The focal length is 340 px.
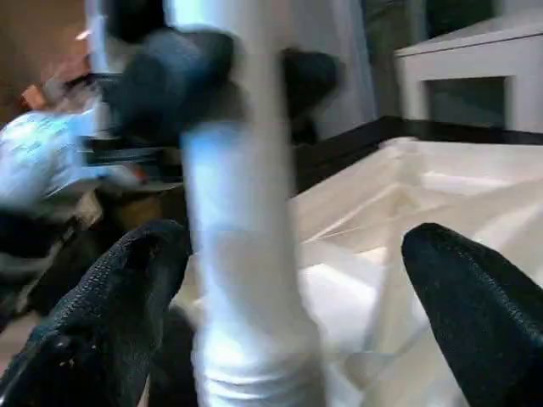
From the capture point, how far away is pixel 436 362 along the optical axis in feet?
0.78

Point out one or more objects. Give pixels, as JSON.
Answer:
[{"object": "leg", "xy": [247, 255]}]

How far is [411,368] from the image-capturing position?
0.24m

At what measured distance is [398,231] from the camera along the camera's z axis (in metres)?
0.44

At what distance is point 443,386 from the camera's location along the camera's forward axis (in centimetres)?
22.2

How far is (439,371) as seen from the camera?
232 millimetres

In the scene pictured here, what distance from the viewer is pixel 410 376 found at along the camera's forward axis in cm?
23.5
